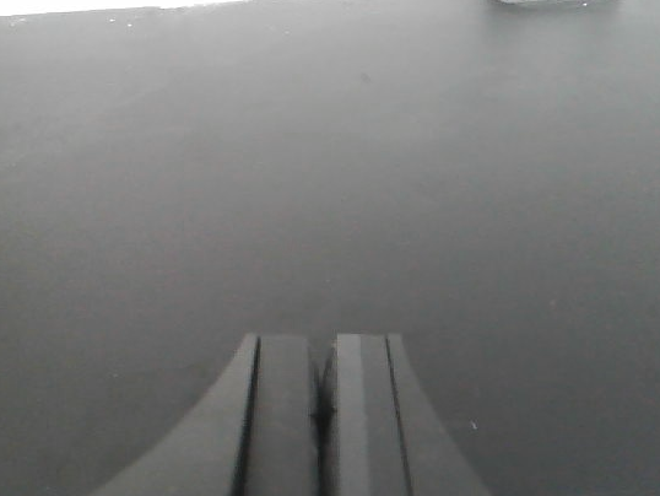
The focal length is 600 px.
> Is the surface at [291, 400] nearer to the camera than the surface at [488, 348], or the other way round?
Of the surface at [488, 348] and the surface at [291, 400], the one in front from the camera's view is the surface at [291, 400].
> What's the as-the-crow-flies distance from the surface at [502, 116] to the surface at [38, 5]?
The segment joining the surface at [502, 116] and the surface at [38, 5] has a length of 71.9 cm.
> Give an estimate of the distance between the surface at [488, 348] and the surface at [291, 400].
A string stretched from the surface at [488, 348] to the surface at [291, 400] would measure 21.4 cm.
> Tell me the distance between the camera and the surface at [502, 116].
The surface at [502, 116] is at a depth of 49.8 cm.
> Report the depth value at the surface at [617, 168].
Looking through the camera, the surface at [617, 168] is about 42.3 cm away.
